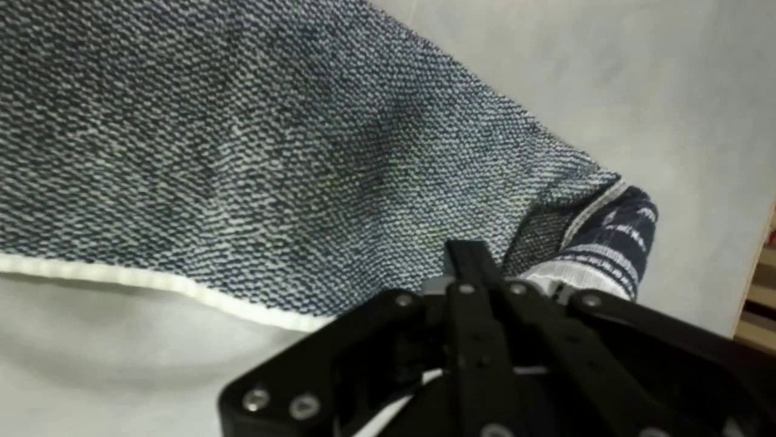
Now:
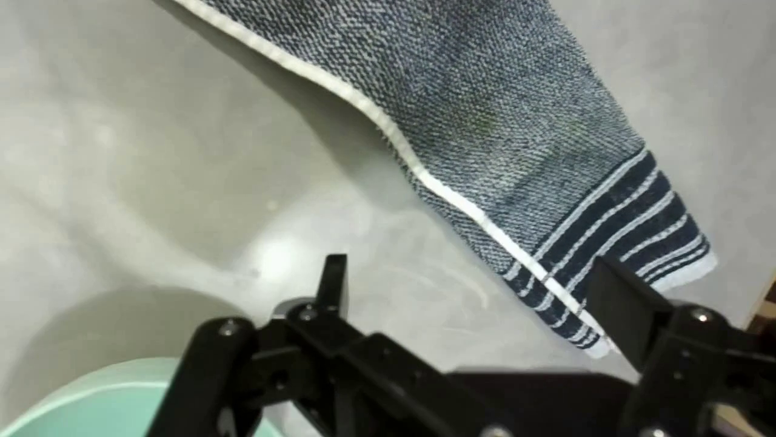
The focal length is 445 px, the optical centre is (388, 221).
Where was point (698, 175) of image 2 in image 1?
[667, 172]
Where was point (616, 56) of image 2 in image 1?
[553, 89]
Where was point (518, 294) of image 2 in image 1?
hidden
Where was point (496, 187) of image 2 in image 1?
hidden
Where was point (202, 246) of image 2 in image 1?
out of view
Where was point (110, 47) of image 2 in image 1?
out of view
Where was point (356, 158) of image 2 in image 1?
hidden
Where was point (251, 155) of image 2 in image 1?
[167, 379]
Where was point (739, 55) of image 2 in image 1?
[682, 32]
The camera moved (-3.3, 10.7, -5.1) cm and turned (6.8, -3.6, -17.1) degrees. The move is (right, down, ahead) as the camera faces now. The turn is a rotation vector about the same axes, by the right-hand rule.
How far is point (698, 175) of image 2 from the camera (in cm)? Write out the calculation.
Match in image 1: (667, 172)
Lens distortion: small
With the camera's turn undone = (667, 172) rotated by (-6.8, 3.6, 17.1) degrees = (703, 316)
Shift in y = 316 - 175 = 141 px
Pixels from centre = 316 - 221 = 95 px
Depth = (focal length * move down - pixels from centre * move ahead) / shift = (445 * 10.7 - 95 * (-5.1)) / 141 = (4761.5 - (-484.5)) / 141 = 5246 / 141 = 37.2 cm
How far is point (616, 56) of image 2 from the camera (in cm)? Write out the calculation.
Match in image 1: (553, 89)
Lens distortion: small
With the camera's turn undone = (553, 89) rotated by (-6.8, 3.6, 17.1) degrees = (606, 199)
Shift in y = 199 - 56 = 143 px
Pixels from centre = 199 - 221 = -22 px
Depth = (focal length * move down - pixels from centre * move ahead) / shift = (445 * 10.7 - (-22) * (-5.1)) / 143 = (4761.5 - 112.2) / 143 = 4649.3 / 143 = 32.5 cm
